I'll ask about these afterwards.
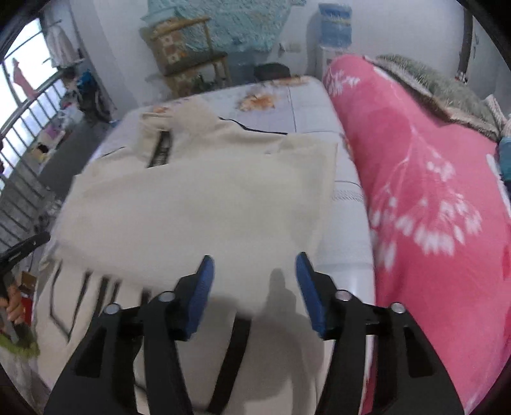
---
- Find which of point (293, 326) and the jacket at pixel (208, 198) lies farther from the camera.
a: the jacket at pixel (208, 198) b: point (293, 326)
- a
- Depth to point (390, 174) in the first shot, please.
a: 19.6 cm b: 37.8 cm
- a
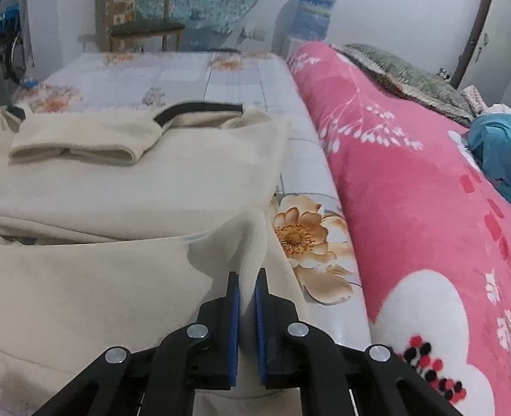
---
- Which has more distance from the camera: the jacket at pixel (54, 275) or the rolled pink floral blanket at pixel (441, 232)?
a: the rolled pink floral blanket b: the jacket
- a
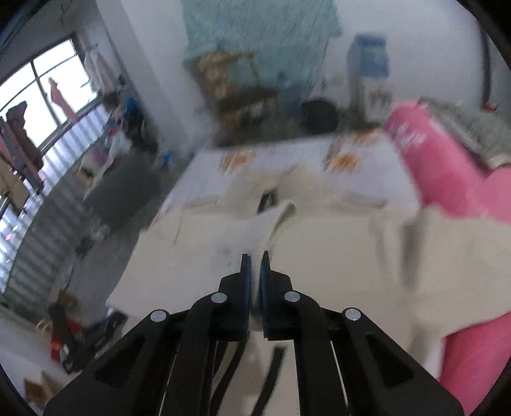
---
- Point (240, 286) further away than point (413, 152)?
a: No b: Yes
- a
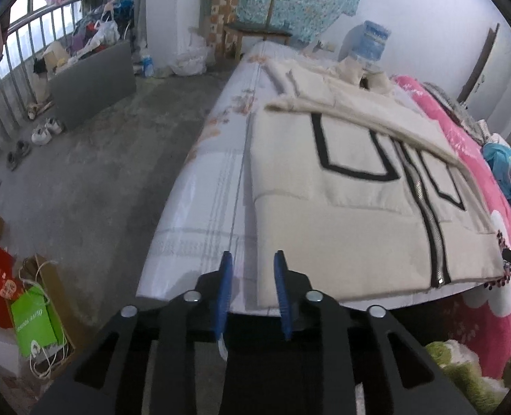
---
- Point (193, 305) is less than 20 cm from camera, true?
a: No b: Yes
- b
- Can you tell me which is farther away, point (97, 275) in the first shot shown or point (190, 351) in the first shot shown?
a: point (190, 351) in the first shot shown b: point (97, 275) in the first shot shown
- b
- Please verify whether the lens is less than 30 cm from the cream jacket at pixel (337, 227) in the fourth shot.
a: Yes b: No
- a
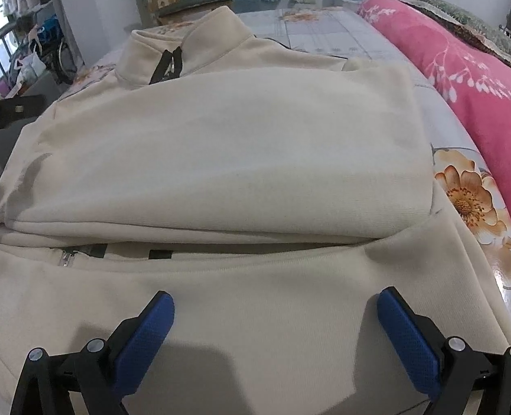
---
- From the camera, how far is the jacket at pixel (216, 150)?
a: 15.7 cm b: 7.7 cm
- a
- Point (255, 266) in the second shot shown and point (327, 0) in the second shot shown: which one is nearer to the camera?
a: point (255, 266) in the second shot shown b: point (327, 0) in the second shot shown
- a
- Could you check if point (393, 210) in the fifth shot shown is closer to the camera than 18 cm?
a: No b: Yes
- b
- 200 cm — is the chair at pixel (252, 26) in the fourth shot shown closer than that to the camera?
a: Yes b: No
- a
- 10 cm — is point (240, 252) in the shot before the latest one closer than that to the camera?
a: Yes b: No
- b
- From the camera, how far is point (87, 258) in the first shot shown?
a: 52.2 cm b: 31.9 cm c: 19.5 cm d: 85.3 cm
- c
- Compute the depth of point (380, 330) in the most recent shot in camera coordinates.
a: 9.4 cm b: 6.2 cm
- a
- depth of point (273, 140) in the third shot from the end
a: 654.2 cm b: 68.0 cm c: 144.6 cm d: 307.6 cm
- c
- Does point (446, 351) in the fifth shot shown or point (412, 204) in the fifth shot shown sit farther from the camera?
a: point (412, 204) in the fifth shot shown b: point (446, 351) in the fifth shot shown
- a
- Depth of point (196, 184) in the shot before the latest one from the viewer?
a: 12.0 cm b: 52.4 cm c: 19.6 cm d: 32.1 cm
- c
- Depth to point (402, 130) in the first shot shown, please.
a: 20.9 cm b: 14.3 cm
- a
